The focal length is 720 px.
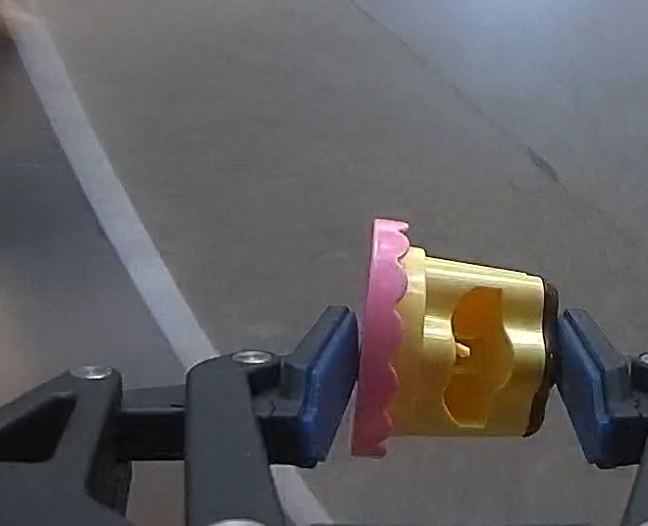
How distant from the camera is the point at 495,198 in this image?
0.384 meters

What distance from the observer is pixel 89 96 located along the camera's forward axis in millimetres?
512

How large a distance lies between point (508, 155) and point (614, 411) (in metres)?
0.320

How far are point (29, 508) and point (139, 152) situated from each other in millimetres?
428

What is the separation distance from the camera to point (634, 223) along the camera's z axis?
1.157ft

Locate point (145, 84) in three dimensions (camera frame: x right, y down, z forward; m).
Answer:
(-0.130, -0.122, 0.502)

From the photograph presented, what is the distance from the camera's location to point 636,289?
335mm

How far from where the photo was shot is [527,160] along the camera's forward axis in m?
0.390

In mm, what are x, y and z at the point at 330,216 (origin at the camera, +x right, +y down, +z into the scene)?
(4, -26, 410)

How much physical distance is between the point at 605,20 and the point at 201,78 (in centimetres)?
27.3

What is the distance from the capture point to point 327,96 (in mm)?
453

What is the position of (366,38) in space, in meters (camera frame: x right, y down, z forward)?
(0.026, -0.147, 0.468)

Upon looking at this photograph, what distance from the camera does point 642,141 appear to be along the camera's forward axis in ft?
1.225

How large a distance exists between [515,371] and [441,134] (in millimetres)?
315

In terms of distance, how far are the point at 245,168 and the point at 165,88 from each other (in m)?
0.103

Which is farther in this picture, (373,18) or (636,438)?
(373,18)

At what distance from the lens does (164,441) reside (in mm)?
95

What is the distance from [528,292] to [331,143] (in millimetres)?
326

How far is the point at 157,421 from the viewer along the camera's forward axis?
95 mm
